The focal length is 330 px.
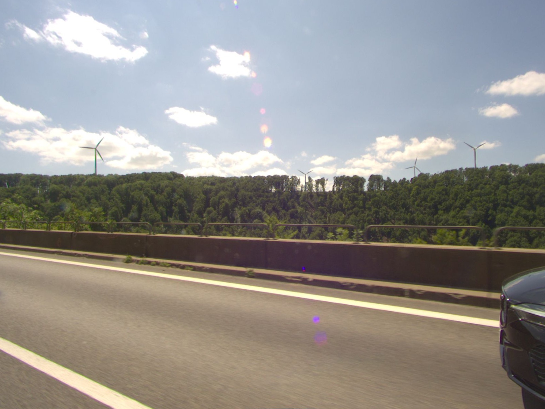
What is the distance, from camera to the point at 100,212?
28.2 metres

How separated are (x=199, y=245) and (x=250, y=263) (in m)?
2.03

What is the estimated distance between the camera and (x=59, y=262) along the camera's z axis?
436 inches

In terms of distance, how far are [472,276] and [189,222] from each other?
312 inches

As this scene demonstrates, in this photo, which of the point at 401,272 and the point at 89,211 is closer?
the point at 401,272

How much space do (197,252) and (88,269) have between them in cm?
302

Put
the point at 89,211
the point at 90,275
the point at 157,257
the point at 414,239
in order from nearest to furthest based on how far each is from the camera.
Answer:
the point at 90,275 → the point at 157,257 → the point at 414,239 → the point at 89,211

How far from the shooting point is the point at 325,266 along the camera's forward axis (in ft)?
25.3

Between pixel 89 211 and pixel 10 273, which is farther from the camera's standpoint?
pixel 89 211

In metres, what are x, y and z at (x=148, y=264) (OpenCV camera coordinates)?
(-3.77, 1.76, 10.32)

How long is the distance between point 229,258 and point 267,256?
1.32 m

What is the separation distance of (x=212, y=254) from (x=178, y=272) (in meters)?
1.20

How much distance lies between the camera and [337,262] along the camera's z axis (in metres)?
7.53

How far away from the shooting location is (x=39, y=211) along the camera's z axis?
1468 inches

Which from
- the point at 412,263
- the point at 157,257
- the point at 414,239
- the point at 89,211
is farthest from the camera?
the point at 89,211

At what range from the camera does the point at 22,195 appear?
29.5 meters

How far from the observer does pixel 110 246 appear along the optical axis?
41.8 feet

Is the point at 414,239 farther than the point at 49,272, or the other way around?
the point at 414,239

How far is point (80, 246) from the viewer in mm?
13946

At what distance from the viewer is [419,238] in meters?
14.0

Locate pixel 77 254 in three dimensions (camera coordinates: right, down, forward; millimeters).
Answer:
(-7248, 1810, 12759)

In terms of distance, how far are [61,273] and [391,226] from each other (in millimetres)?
8470

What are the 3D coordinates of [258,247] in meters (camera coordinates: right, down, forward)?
(-0.35, 1.10, 8.86)
